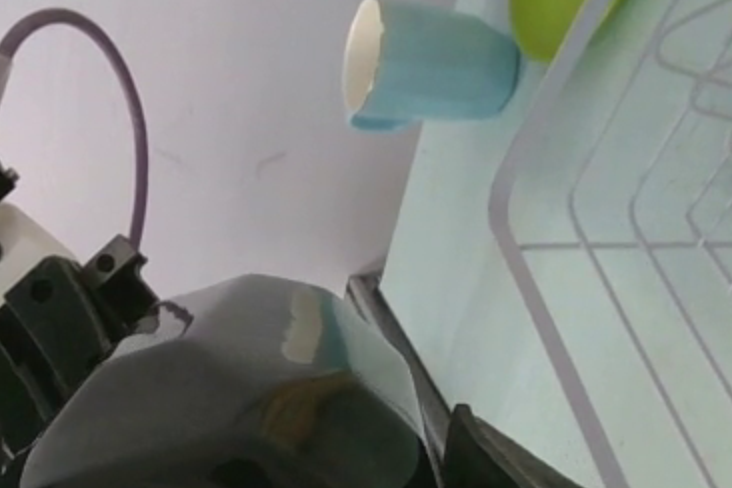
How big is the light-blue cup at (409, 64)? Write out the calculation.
Physical size ~ 12.7 cm
Edges: (345, 64), (519, 64)
Size in pixels = 519 - 345 = 174 px
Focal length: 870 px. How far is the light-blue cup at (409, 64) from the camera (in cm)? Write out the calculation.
Depth = focal length * physical size / size in pixels = 870 * 12.7 / 174 = 63.5 cm
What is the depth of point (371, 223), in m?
0.927
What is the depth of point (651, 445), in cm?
45.7
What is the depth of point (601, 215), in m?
0.515
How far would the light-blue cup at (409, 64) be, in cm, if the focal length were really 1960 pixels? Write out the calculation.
Depth = focal length * physical size / size in pixels = 1960 * 12.7 / 174 = 143.1 cm
